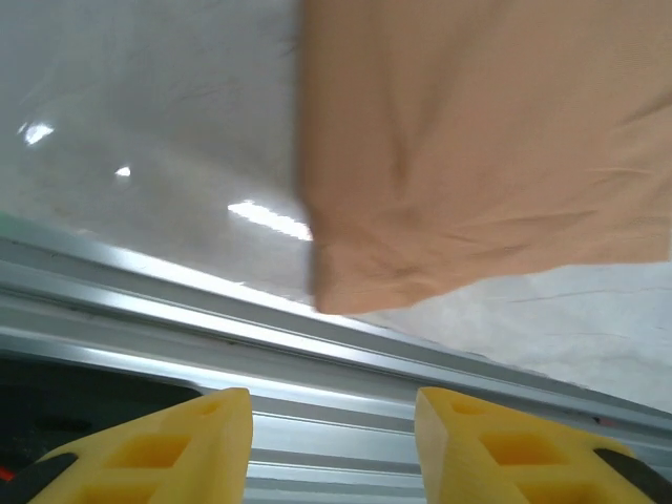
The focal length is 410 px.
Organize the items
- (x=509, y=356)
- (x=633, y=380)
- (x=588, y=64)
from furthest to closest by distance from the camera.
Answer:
(x=633, y=380) → (x=509, y=356) → (x=588, y=64)

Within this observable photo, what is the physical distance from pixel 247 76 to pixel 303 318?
90 mm

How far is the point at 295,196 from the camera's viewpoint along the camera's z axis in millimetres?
122

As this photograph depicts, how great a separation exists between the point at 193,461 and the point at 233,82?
0.277 feet

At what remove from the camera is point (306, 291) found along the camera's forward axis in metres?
0.140

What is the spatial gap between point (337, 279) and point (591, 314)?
0.125 metres

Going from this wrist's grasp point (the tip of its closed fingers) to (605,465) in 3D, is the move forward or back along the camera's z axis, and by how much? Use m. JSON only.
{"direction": "back", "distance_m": 0.034}

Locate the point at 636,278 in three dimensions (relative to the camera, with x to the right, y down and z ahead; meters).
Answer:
(0.135, 0.011, 0.179)

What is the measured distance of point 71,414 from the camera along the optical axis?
135mm

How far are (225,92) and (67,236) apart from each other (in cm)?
6.9

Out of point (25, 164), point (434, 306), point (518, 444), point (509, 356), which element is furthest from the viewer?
point (509, 356)

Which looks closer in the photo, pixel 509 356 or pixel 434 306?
pixel 434 306

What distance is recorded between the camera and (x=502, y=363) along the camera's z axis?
0.618 ft

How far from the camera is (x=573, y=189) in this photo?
145mm

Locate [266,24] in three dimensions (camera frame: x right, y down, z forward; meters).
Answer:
(-0.015, -0.054, 0.097)

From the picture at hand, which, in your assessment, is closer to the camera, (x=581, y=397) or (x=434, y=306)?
(x=434, y=306)

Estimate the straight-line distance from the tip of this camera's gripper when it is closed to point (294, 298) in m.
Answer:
0.053

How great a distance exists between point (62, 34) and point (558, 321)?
0.200 m

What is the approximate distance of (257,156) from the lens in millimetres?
113

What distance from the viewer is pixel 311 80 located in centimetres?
10.6

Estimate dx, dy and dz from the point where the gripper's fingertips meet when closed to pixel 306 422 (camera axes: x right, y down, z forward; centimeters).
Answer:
(-1.1, 3.7, 8.2)

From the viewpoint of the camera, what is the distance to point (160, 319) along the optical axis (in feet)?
0.485

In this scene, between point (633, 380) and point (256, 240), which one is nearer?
point (256, 240)

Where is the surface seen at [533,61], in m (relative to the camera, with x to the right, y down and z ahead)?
(0.059, -0.055, 0.118)

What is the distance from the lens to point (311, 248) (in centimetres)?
13.1

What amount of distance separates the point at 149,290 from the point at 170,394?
0.038 metres

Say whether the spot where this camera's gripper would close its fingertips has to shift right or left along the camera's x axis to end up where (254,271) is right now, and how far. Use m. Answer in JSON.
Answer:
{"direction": "left", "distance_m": 0.025}
